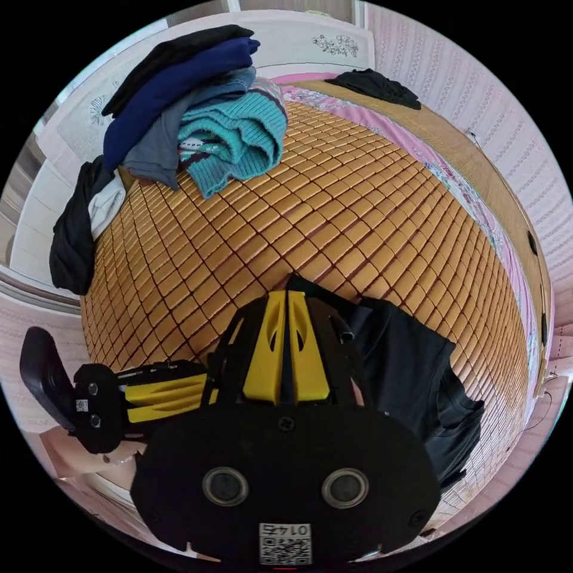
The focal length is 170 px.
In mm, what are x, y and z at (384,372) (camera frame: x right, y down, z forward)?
(113, 93, 165)

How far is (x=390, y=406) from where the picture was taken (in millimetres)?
157

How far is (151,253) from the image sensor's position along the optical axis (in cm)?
22.4

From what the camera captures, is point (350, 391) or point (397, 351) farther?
point (397, 351)

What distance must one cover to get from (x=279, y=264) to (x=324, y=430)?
18.4 cm

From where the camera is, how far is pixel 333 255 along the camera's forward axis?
0.205 meters

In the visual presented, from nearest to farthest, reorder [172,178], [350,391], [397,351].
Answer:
1. [350,391]
2. [397,351]
3. [172,178]

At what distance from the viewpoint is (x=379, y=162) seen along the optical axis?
247 mm

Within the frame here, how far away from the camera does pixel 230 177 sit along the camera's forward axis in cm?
24.2

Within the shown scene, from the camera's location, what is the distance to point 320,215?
219 mm

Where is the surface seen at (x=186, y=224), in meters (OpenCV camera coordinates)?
(-0.165, -0.110, 0.230)

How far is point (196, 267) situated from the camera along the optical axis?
0.213m

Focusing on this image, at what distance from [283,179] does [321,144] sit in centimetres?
14.6

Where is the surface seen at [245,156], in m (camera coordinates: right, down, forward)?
(-0.073, -0.235, 0.227)

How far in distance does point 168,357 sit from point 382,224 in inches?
14.23

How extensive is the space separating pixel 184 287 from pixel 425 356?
33.8 centimetres

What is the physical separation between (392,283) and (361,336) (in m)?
0.084

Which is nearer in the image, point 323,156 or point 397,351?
point 397,351

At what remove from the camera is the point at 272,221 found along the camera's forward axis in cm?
22.0

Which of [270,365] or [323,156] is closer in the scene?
[270,365]

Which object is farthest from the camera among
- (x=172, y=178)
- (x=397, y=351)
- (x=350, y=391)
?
(x=172, y=178)

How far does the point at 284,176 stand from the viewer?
238 mm

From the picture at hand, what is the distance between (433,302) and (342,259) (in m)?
0.152
